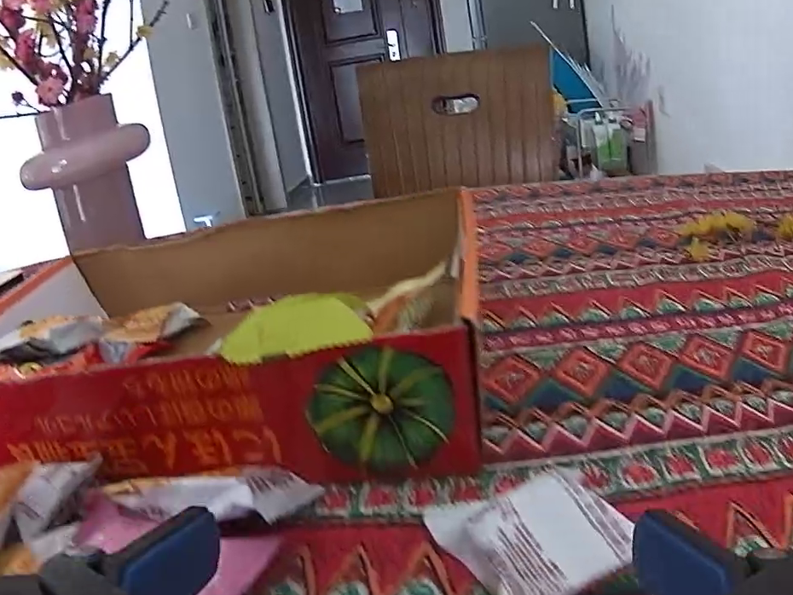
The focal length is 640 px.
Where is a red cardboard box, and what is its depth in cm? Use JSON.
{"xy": [187, 412], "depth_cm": 25.3}
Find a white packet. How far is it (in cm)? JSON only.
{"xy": [546, 539], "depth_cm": 20.3}
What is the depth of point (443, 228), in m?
0.443
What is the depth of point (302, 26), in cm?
427.7
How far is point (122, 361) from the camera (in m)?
0.375
